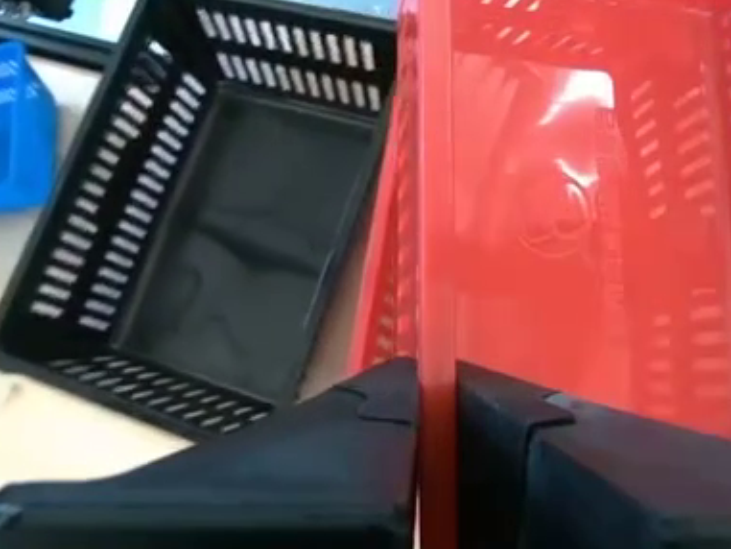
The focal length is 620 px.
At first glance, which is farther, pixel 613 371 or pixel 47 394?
pixel 47 394

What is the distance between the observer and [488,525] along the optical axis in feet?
0.222

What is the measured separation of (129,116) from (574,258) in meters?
0.177

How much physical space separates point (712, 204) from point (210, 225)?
196 mm

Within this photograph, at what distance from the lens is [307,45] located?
0.244 metres

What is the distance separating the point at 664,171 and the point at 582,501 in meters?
0.169

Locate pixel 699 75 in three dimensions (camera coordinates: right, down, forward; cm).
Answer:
(10.6, -6.3, 19.6)

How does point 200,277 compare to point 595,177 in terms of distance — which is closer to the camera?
point 595,177

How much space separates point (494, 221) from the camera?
18.0cm

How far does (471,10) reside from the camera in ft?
0.628

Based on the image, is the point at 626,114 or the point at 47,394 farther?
the point at 47,394

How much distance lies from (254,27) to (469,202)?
124mm

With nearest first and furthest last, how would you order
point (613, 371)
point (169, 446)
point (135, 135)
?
point (613, 371) → point (135, 135) → point (169, 446)

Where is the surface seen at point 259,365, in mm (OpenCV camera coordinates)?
(-44, 38, 258)

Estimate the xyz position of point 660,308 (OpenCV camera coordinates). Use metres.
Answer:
(0.088, 0.010, 0.184)

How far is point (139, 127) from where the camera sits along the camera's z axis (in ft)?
0.829

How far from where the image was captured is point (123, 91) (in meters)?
0.240

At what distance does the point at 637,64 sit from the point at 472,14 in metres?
0.055

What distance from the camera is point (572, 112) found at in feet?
0.625

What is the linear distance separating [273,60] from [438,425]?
0.213 m

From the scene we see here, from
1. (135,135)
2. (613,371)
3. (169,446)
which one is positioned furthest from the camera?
(169,446)

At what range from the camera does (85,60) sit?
1.591 ft

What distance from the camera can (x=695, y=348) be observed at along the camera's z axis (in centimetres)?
18.3
